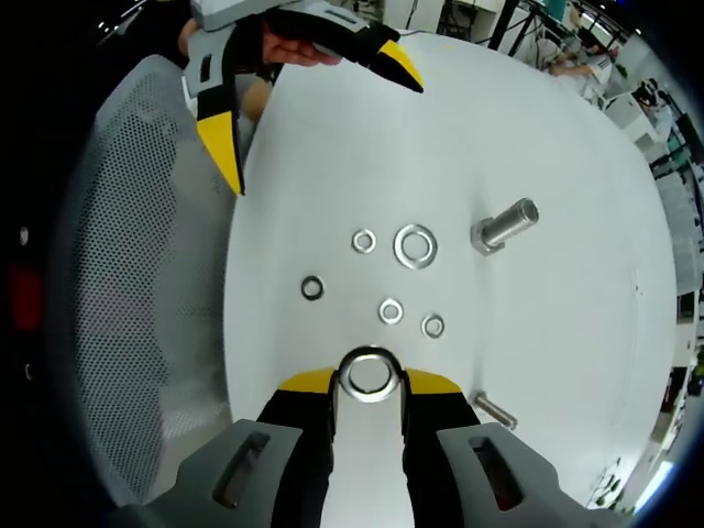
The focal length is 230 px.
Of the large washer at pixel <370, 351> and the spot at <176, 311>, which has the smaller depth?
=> large washer at pixel <370, 351>
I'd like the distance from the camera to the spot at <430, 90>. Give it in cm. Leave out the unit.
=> 21.9
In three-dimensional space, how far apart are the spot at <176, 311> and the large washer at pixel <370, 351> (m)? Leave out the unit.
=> 0.170
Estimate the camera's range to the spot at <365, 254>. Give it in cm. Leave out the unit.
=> 18.5
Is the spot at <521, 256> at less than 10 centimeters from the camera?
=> No
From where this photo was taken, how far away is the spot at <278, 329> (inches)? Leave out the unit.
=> 6.9
